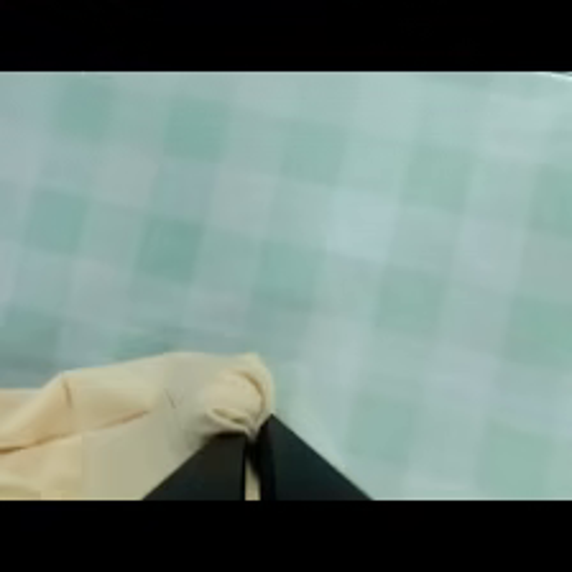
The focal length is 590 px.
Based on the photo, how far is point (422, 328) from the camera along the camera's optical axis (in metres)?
0.374

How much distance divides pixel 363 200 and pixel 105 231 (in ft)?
0.574

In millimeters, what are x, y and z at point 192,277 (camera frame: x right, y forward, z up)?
(-37, 390, 28)

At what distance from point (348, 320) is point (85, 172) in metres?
0.207

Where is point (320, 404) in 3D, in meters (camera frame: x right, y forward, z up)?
(0.046, 0.374, -0.055)

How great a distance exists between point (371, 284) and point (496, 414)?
4.42 inches

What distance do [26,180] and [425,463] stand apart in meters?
0.326

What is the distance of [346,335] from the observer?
0.376 m

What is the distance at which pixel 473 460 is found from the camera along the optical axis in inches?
14.22

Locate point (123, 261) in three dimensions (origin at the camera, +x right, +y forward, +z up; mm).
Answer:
(-84, 396, 39)

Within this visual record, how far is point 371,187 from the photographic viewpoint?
0.385m

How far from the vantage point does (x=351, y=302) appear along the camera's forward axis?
14.89 inches

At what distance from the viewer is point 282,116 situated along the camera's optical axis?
0.396 m

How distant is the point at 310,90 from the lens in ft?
1.297

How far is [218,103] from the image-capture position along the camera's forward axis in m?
0.401

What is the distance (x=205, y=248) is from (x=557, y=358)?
0.767ft

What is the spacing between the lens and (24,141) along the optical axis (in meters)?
0.412

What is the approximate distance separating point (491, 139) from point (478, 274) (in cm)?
8.9
